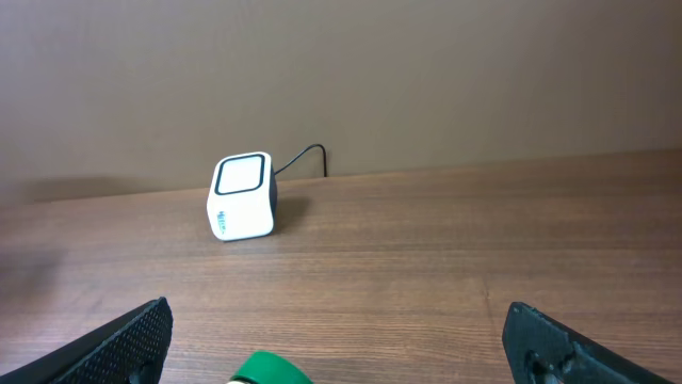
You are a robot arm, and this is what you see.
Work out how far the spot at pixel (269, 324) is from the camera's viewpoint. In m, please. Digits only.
0.343
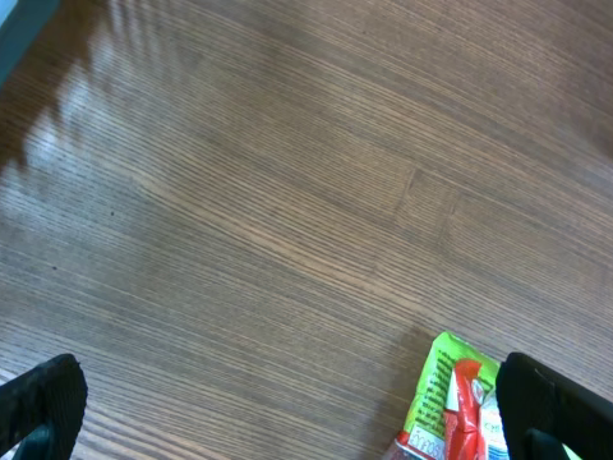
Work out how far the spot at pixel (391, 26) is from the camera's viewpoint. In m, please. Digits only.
0.303
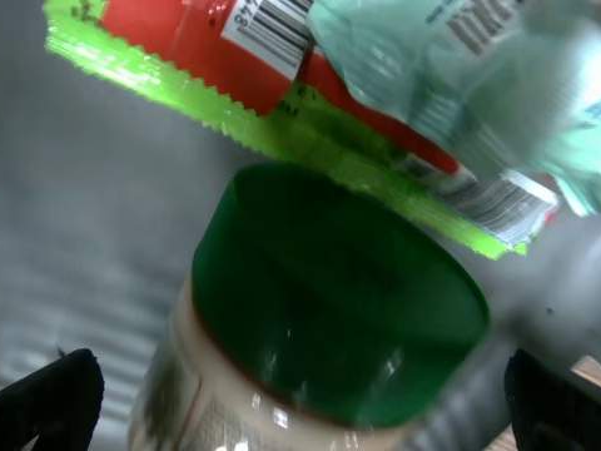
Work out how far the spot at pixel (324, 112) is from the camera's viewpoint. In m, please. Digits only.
0.096
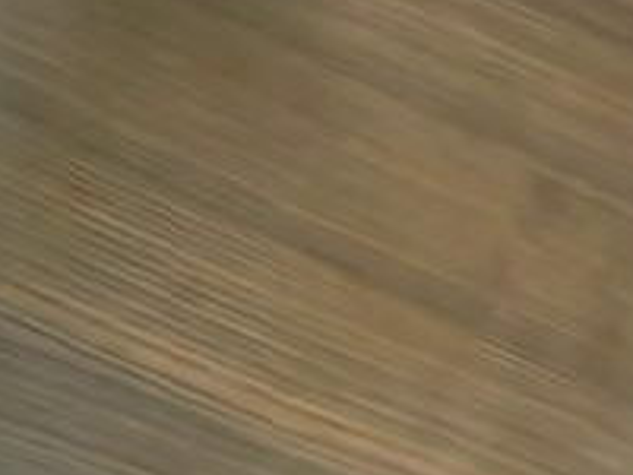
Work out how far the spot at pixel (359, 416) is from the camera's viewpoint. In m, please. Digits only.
0.273
